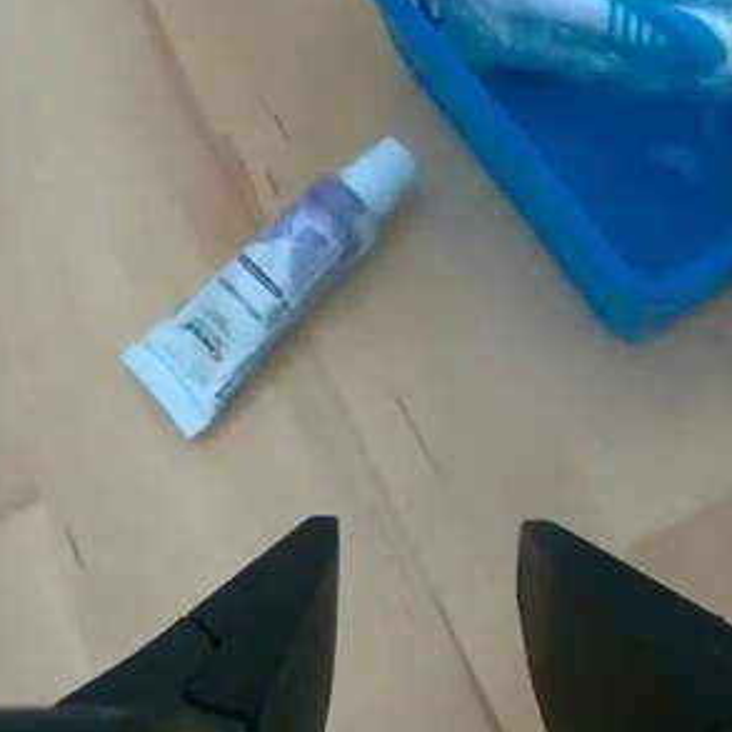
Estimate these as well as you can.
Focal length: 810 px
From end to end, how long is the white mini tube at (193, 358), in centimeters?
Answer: 9.9 cm
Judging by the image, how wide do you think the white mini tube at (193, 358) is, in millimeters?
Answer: 25 mm
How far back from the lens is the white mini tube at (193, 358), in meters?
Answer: 0.232 m
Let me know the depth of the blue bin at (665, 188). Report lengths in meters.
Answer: 0.230 m
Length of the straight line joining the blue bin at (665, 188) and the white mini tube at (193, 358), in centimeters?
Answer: 14.3 cm
